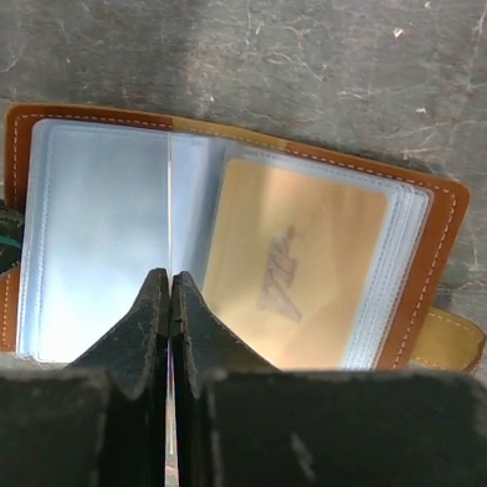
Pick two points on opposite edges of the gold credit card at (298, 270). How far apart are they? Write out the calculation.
Actual size ~ 5.5 cm
Edge pixels: (210, 251), (365, 286)
Size in the image = sqrt((365 - 210)**2 + (286 - 251)**2) = 159 px
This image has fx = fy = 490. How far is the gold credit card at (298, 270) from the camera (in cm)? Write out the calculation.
Depth = focal length * actual size / size in the image = 490 * 5.5 / 159 = 16.9 cm
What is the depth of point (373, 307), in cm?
16.7
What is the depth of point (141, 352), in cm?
8.7
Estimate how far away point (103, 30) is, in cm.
18.0
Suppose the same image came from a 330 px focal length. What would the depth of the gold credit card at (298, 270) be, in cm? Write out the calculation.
Depth = focal length * actual size / size in the image = 330 * 5.5 / 159 = 11.4 cm
